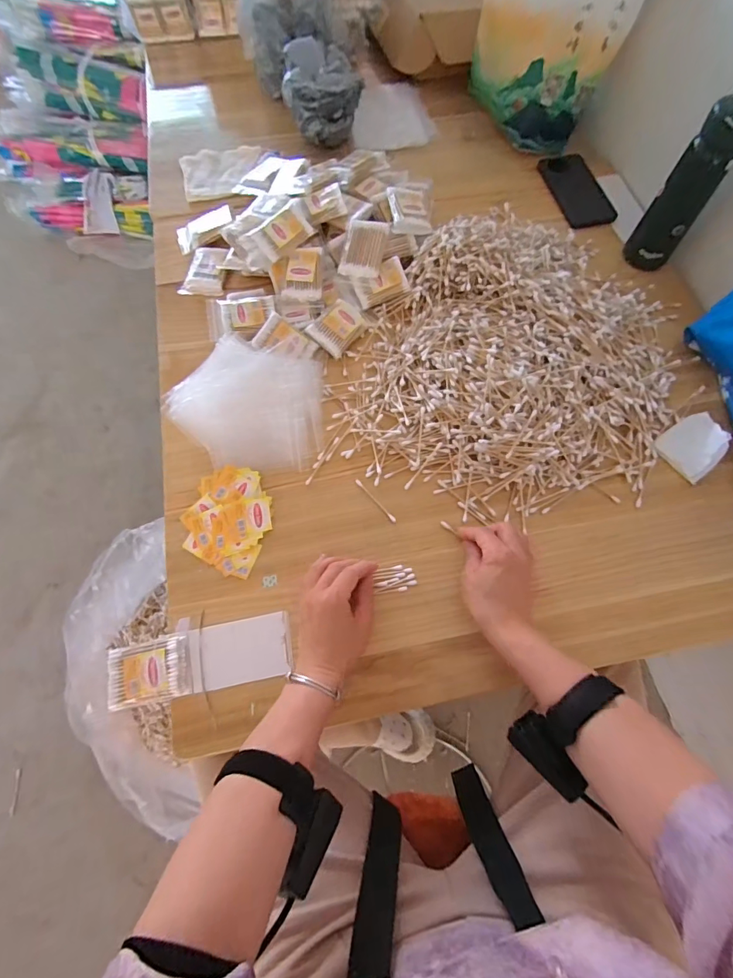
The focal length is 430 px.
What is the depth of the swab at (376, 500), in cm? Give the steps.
Edge pixels: (355, 480), (395, 523)
Physical size ~ 7.2 cm
Size in pixels = sqrt((395 - 355)**2 + (523 - 480)**2) = 59 px
Depth = focal length * physical size / size in pixels = 430 * 7.2 / 59 = 52.5 cm
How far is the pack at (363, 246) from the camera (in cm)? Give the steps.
Edge pixels: (371, 220), (357, 279)
Physical size ~ 8.4 cm
Size in pixels = sqrt((371 - 357)**2 + (279 - 220)**2) = 61 px
Depth = focal length * physical size / size in pixels = 430 * 8.4 / 61 = 59.2 cm
